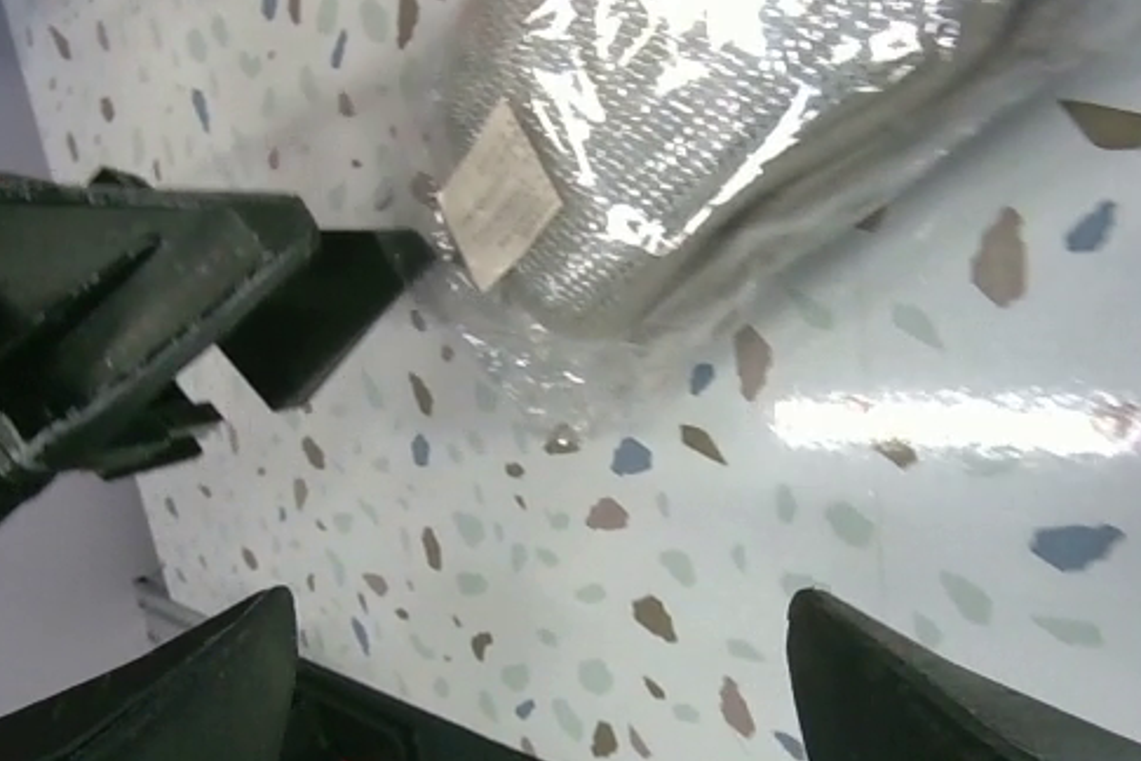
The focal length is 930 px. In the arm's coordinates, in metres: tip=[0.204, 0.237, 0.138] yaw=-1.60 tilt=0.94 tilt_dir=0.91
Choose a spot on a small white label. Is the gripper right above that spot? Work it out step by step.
Small white label: at (496, 200)
Going straight down, the gripper lands at: (922, 449)
Error right in the image ≈ -0.091 m
Error up in the image ≈ 0.056 m
Image right, in the arm's axes = (cos(yaw), sin(yaw)) = (cos(-1.60), sin(-1.60)) = (-0.029, -1.000)
Image up, in the arm's axes = (-sin(yaw), cos(yaw)) = (1.000, -0.029)
Move = error right · image right + error up · image up = -0.091 · (-0.029, -1.000) + 0.056 · (1.000, -0.029) = (0.059, 0.089) m
Target = tip + move = (0.204, 0.237) + (0.059, 0.089) = (0.263, 0.326) m
Length of the move = √(0.059² + 0.089²) = 0.107 m
Lined up (within 0.02 m)? 0.107 ≥ 0.02, so no
